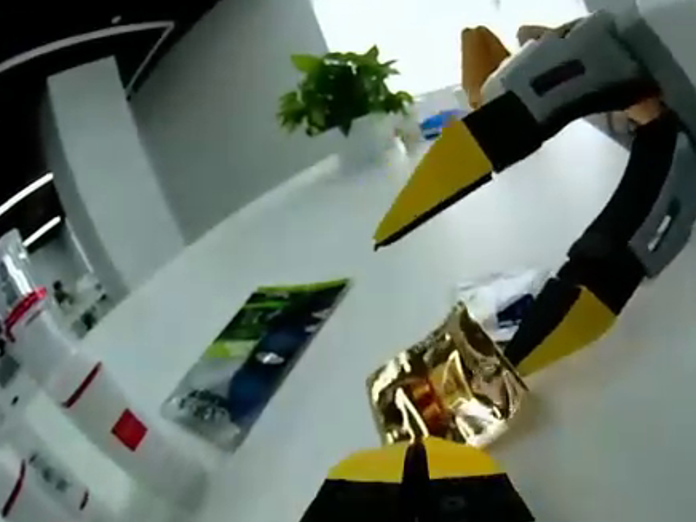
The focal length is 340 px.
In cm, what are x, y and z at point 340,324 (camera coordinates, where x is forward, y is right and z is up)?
(22.1, -0.5, -4.2)

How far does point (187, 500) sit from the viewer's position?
0.13 m

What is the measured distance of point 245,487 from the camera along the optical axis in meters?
0.13

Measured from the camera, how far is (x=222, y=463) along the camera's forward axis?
5.83 inches

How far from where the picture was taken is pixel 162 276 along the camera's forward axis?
0.77 meters

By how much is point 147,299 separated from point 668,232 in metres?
0.76

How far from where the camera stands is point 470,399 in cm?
10.8

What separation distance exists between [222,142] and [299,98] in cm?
228.7

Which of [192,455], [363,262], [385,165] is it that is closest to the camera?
[192,455]

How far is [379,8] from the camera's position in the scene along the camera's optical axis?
188.9cm

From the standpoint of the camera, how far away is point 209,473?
14.5 cm

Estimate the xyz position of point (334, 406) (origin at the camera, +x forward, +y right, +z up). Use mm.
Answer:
(157, -8, -71)

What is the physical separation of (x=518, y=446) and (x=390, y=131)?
2.949 ft

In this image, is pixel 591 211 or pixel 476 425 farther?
pixel 591 211

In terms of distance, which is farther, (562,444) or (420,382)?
(420,382)

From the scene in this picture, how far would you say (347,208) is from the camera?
0.50 meters

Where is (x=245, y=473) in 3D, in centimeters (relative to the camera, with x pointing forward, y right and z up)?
(13.8, -5.5, -10.1)

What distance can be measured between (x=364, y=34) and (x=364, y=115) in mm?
1745

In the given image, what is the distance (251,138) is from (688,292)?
2992 millimetres

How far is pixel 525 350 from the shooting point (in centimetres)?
10.3

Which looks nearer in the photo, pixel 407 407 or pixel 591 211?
pixel 407 407

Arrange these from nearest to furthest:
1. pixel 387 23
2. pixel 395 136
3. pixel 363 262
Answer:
pixel 363 262, pixel 395 136, pixel 387 23

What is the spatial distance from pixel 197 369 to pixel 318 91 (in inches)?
31.05
